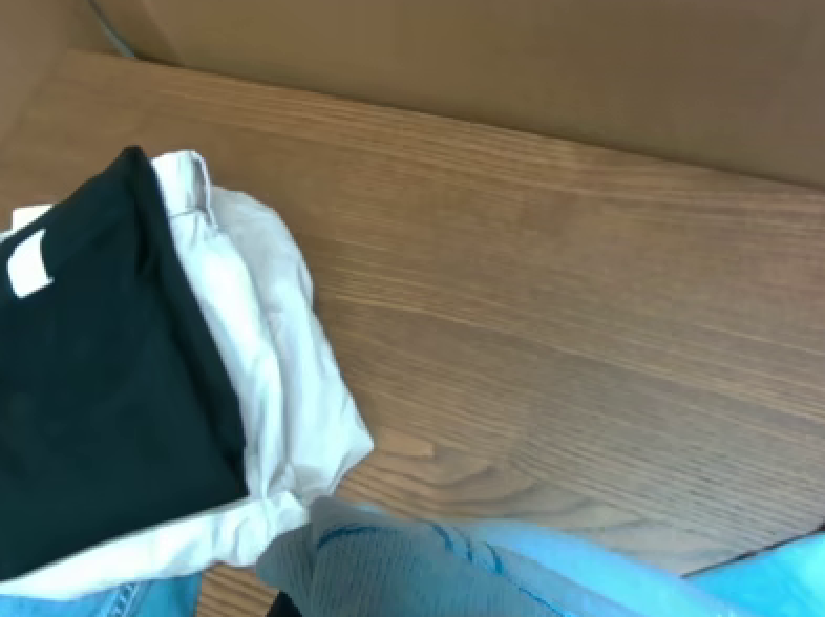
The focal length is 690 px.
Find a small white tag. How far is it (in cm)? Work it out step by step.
Location: (30, 275)
Opposite edges: (24, 240), (31, 292)
Span in pixels = √((31 − 24)² + (292 − 240)²) = 52 px
Actual span ≈ 3.2 cm
Distance = focal length × actual span / span in pixels = 690 × 3.2 / 52 = 42.5 cm
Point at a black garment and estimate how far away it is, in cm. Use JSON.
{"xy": [80, 437], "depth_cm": 37.3}
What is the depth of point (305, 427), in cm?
42.3
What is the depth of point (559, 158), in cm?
50.6
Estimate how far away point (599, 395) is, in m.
0.44
